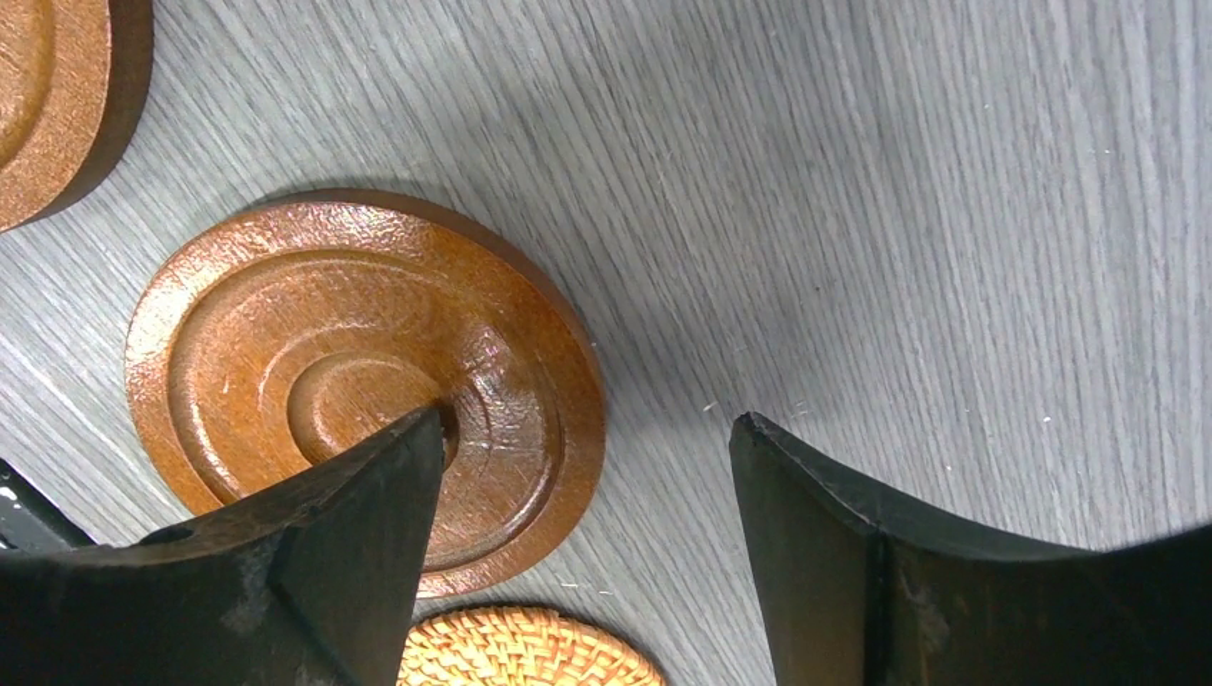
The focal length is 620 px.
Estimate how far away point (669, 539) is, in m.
0.17
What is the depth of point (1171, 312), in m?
0.14
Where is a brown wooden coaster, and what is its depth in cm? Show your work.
Position in the image: (346, 310)
Edges: (144, 295), (601, 464)
Span in the image = √((601 - 144)² + (464 - 295)²) = 487 px
Physical span ≈ 10.7 cm
Depth = focal length × physical span / span in the image = 620 × 10.7 / 487 = 13.6 cm
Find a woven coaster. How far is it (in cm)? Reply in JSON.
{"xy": [493, 646], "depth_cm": 18.5}
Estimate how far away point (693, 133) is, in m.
0.12
